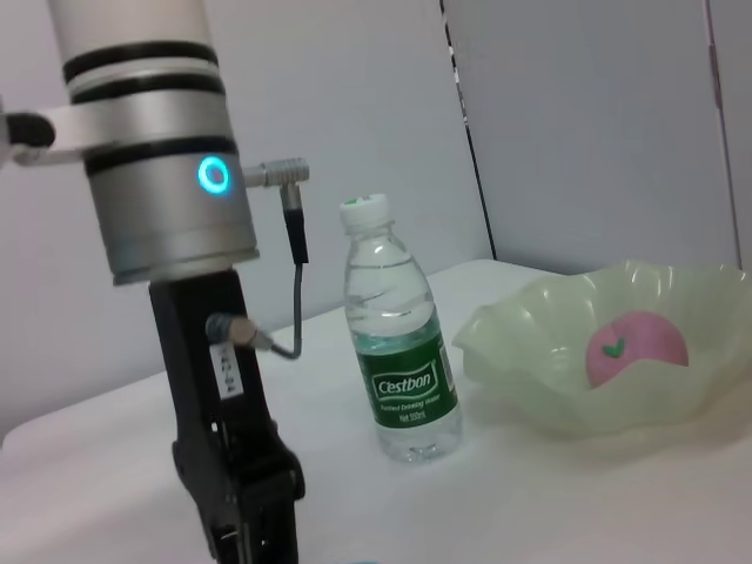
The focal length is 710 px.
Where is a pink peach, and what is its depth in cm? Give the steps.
Position in the image: (637, 348)
Edge pixels: (586, 356), (680, 333)
Size in pixels = sqrt((680 - 586)^2 + (356 - 333)^2) = 97 px
Actual size: about 6.3 cm
Depth = focal length * actual size / size in pixels = 710 * 6.3 / 97 = 46.1 cm
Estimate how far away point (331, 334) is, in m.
0.798
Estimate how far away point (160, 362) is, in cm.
83.2
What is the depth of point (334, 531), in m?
0.428
